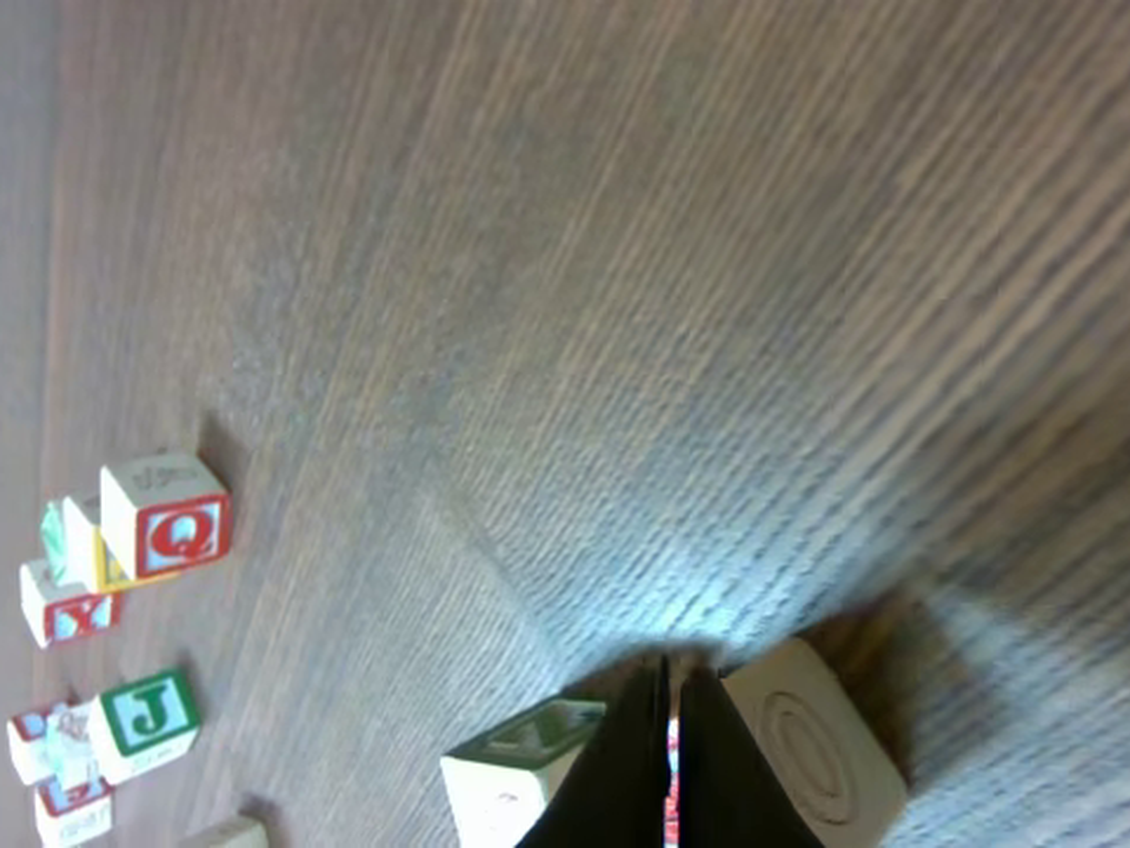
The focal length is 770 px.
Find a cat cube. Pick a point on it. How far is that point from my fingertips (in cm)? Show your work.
Where the fingertips would meet: at (671, 703), depth ~ 9.5 cm
Cat cube: at (144, 726), depth ~ 30.9 cm
Ahead = object depth - fingertip depth = 30.9 - 9.5 = 21.4 cm
Right of the fingertips ~ -21.6 cm
Down from the fingertips ~ 9.0 cm
Straight-line distance = sqrt(ahead**2 + right**2 + down**2) = sqrt(21.4**2 + (-21.6)**2 + 9.0**2) = 31.7 cm
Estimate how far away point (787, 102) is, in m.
0.11
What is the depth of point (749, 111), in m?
0.12
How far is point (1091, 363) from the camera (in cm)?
9.2
